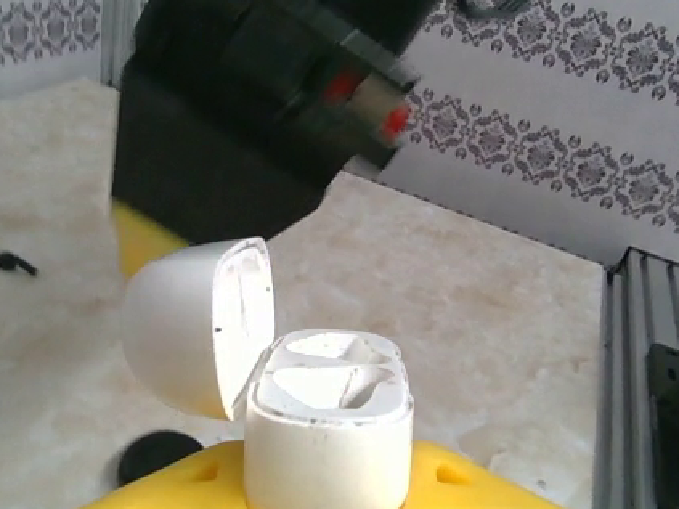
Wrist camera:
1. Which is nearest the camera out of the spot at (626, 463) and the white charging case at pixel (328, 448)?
Looks like the white charging case at pixel (328, 448).
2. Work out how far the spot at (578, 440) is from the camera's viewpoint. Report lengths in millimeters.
The depth is 443mm.
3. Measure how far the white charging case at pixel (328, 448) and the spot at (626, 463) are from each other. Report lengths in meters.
Somewhere around 0.441m.
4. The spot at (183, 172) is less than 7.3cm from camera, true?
No
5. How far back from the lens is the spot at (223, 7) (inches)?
It's 5.0in away.
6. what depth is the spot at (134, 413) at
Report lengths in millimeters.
Looks like 376mm.
